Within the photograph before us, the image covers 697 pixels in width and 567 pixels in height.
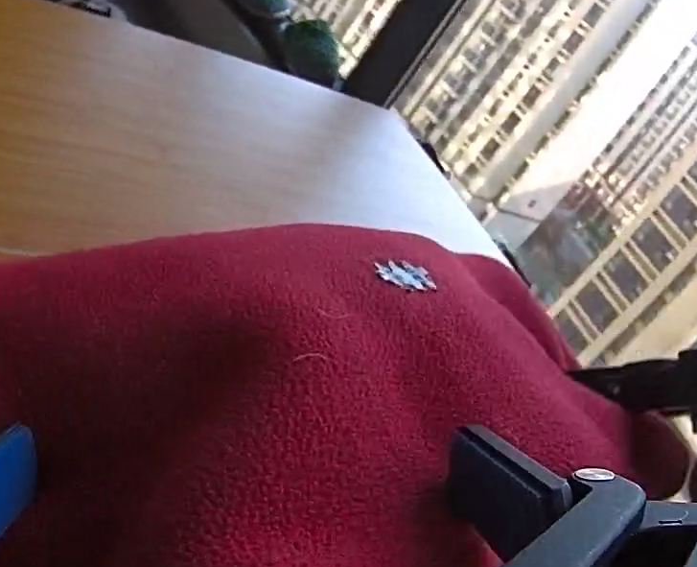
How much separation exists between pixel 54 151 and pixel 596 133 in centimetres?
112.1

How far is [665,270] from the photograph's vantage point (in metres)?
1.171

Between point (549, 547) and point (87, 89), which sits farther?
point (87, 89)

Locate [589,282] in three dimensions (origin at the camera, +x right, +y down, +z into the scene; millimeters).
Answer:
(446, 1, 1275)

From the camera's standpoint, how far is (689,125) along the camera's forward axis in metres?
1.135

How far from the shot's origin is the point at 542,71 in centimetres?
133.1

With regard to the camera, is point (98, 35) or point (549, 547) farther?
point (98, 35)

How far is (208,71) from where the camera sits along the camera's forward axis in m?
0.537

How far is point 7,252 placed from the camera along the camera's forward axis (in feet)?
0.918

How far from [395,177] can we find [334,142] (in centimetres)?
6.0

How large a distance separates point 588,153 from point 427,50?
439 millimetres

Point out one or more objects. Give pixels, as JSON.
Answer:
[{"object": "tiny silver snowflake badge", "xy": [406, 277]}, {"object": "red fleece", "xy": [238, 397]}]

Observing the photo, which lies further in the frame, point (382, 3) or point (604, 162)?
point (382, 3)

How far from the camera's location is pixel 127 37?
1.635 feet

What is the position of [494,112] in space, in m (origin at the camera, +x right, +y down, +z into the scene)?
(0.301, -0.340, 1.408)

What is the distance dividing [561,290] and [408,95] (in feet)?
1.809

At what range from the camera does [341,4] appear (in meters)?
1.708

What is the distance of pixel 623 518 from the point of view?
3.46 inches
